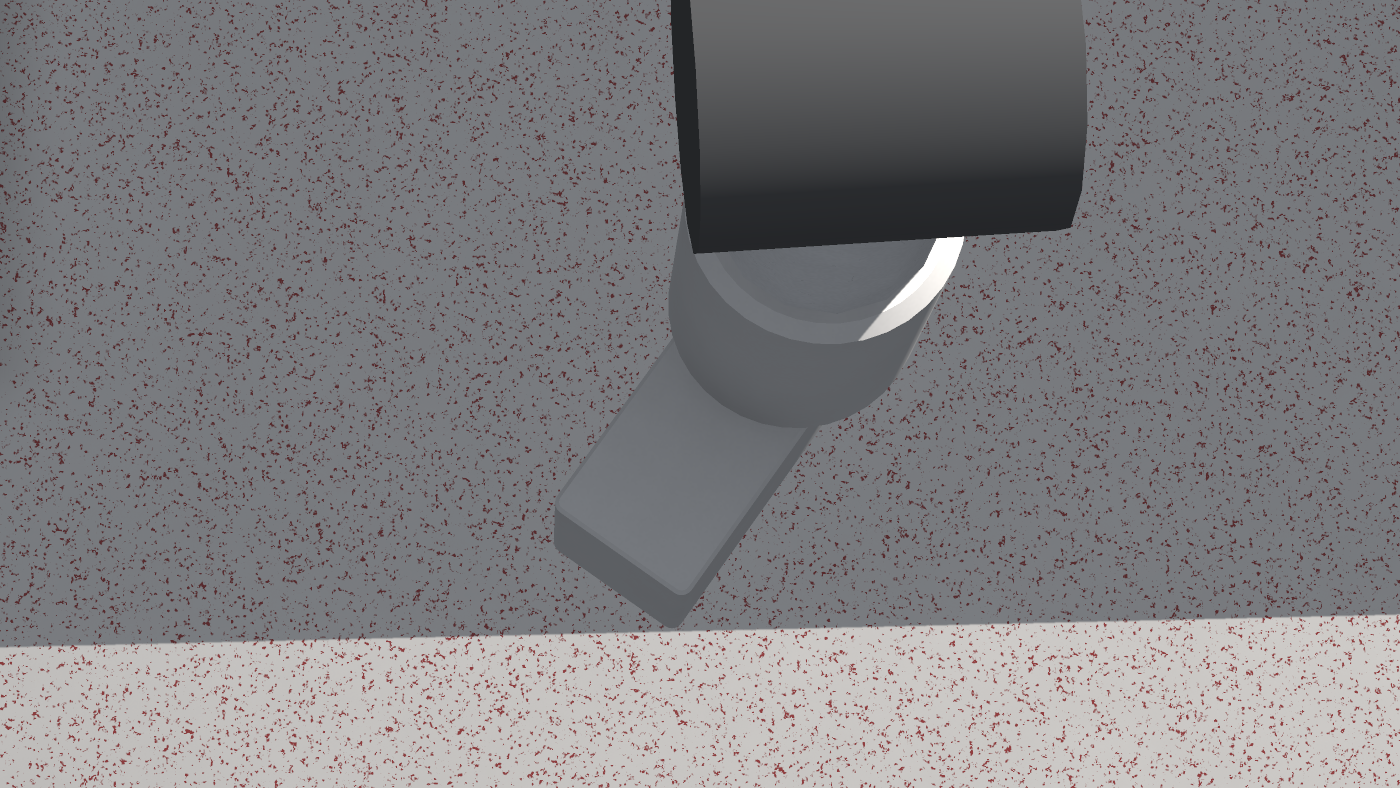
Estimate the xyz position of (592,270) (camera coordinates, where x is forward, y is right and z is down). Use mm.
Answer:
(1621, -58, -66)

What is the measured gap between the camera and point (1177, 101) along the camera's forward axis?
165.6 centimetres

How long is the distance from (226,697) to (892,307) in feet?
3.555

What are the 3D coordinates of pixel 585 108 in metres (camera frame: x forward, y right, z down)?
(1.639, -0.062, -0.155)

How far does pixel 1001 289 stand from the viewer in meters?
1.630

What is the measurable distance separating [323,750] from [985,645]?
1.152 ft

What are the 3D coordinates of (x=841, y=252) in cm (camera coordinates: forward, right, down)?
(49.6, 2.3, -2.3)

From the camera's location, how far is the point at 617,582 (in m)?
0.631

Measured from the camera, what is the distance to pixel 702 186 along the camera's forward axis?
448 millimetres

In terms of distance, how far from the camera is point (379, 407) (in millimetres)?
1601

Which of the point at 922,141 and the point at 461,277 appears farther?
the point at 461,277

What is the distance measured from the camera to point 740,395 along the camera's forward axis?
1.929 feet

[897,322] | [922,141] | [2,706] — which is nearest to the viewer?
[922,141]

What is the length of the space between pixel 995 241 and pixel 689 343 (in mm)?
1063

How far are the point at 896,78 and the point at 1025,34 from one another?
20 millimetres

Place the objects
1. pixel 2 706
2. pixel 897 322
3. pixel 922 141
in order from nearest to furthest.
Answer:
pixel 922 141, pixel 897 322, pixel 2 706

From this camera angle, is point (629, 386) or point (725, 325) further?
point (629, 386)

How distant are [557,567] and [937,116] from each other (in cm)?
115.6

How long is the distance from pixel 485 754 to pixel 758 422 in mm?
986

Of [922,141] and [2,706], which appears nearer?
[922,141]

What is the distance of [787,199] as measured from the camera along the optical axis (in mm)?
451

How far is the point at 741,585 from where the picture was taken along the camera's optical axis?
159.1 cm

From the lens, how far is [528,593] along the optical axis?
1.585 m
